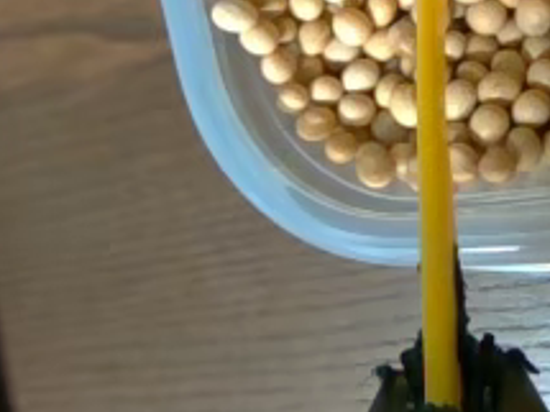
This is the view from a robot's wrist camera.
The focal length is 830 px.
> is point (21, 316) more distant from the lens than point (382, 131)
Yes or no?
yes
> How far back from the lens is point (254, 188)? Tell me briefly.
Approximately 5.5 inches.
> How far is point (241, 313) from me, looking through this camera? Tell me briefly.
Around 9.4 inches.
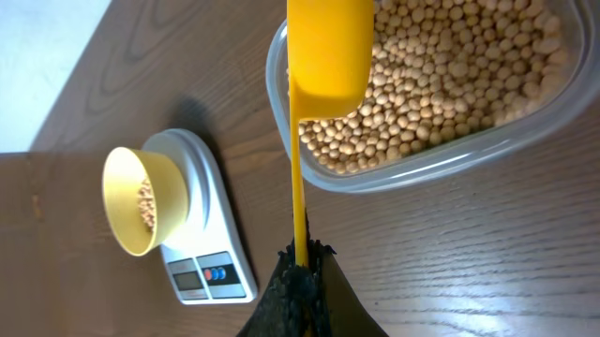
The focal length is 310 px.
> is point (229, 80) more distant from the lens than point (409, 243)
Yes or no?
yes
> How far back from the lens is point (345, 105)? Tell me briefly.
Approximately 4.7 inches.
> How far is point (277, 169) from me, looking through this camera? Tell me briefly.
Around 11.9 inches.
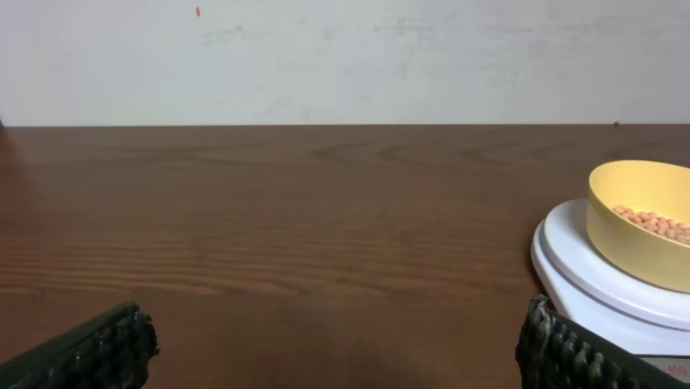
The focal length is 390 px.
> is point (688, 347) more distant from the lens than point (495, 13)
Yes or no?
no
> How far back from the lens is point (68, 174)? Tell me briefly.
Approximately 18.8 inches.
> How far is point (34, 165) from me, looking through this camera? Tell me briefly.
Around 19.5 inches.
